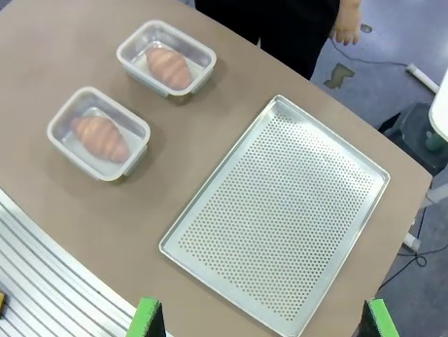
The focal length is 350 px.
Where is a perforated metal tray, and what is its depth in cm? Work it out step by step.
Pixel: (277, 213)
Endpoints: (215, 169), (343, 262)
Size in the image = √((343 − 215)² + (262 − 169)²) = 158 px
Actual size ≈ 30.9 cm
Distance from the camera = focal length × actual size ÷ size in the image = 350 × 30.9 ÷ 158 = 68.4 cm
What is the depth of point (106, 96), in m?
0.609
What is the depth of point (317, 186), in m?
0.704
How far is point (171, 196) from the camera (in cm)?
64.8
